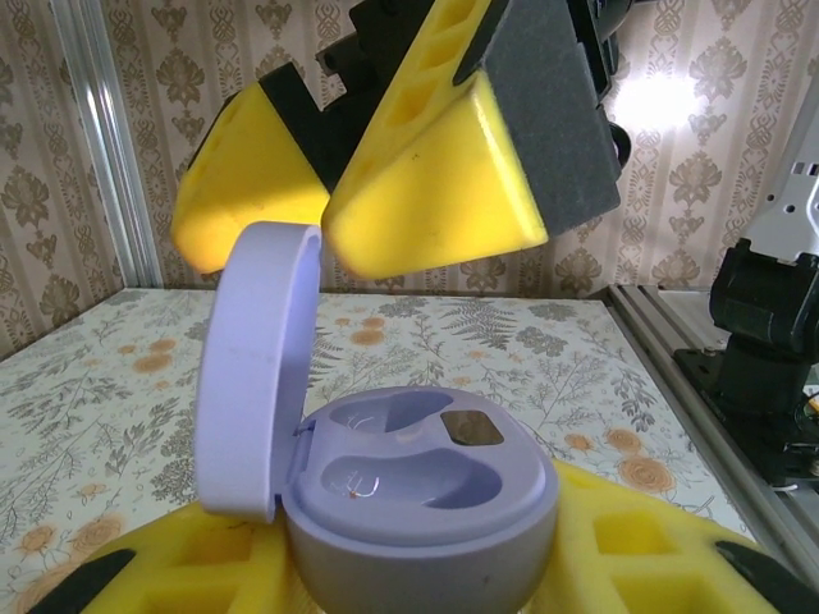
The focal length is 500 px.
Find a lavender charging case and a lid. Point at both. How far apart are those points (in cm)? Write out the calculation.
Lavender charging case: pixel (430, 480), depth ≈ 7.1 cm
Lid: pixel (257, 365), depth ≈ 5.4 cm
Difference across the image ≈ 2.7 cm
Depth difference = 7.1 - 5.4 = 1.7 cm
Straight-line distance = √(difference across the image² + depth difference²) = √(2.7² + 1.7²) = 3.2 cm
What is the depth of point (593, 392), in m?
0.485
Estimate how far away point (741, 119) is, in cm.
63.9
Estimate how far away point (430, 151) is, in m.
0.083
